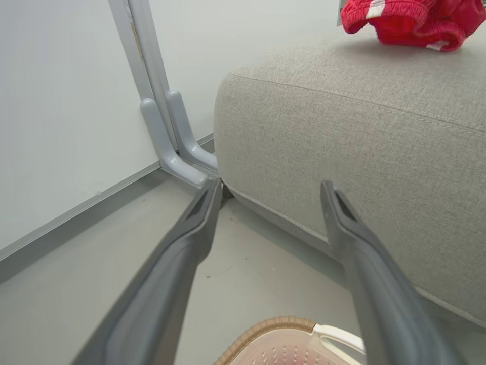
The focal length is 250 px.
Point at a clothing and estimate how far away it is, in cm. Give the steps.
Position in the image: (433, 24)
Endpoints: (343, 25), (479, 25)
Size in the image = 479 - 343 = 136 px
True size ≈ 14.8 cm
Depth = focal length * true size / size in the image = 250 * 14.8 / 136 = 27.2 cm
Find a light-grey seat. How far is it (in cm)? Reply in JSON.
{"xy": [444, 133], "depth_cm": 24.0}
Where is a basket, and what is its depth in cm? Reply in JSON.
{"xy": [286, 340], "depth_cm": 26.7}
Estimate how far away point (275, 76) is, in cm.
35.7
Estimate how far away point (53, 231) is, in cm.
56.1
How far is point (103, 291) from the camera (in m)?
0.45
